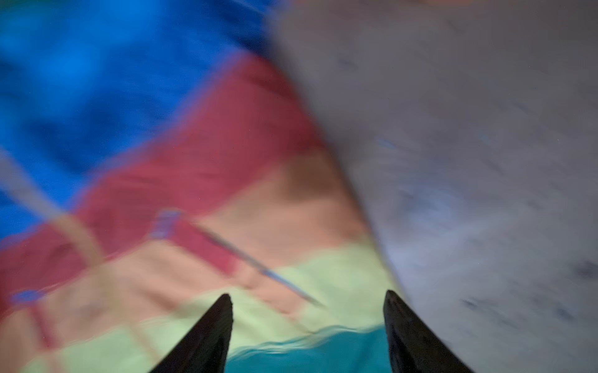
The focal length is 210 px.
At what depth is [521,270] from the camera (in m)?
0.118

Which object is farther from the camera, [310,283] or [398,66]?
[310,283]

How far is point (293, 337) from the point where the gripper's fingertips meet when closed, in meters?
0.084

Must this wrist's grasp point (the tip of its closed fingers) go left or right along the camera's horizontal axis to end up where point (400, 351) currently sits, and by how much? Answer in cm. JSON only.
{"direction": "right", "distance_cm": 3.9}

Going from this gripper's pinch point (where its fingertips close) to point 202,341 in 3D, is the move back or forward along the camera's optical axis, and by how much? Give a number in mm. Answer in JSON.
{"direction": "back", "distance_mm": 20}

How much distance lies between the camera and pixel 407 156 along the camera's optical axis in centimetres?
11.7

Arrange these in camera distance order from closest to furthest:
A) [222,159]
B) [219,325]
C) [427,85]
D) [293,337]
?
[219,325]
[427,85]
[222,159]
[293,337]

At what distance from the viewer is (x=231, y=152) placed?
0.132 meters

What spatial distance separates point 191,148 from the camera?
0.135 metres

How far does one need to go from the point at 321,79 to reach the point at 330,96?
0.010m

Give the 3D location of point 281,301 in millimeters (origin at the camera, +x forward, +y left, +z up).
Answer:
(153, 13, -79)

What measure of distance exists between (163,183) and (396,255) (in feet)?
0.526

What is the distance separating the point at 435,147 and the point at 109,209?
0.737 feet

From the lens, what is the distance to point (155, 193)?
0.148m

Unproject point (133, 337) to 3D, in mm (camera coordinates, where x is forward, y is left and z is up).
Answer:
(192, 153, -131)

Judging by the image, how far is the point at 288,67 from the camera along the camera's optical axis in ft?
0.387

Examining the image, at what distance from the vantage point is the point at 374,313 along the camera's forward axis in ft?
0.461

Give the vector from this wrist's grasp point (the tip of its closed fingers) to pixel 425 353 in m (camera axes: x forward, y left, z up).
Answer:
(-0.032, -0.037, 0.003)

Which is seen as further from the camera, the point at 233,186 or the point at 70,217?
the point at 70,217

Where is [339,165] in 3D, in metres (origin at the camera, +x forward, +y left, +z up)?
(0.125, -0.024, 0.011)

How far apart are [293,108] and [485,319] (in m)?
0.167

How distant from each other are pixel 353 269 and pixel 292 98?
0.107 metres

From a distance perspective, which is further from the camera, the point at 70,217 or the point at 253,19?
the point at 70,217

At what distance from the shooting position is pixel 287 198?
0.134 meters

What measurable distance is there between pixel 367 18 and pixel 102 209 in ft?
0.706

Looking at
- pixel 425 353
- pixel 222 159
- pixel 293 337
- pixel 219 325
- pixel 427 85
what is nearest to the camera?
pixel 425 353

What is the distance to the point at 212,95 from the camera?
127 mm
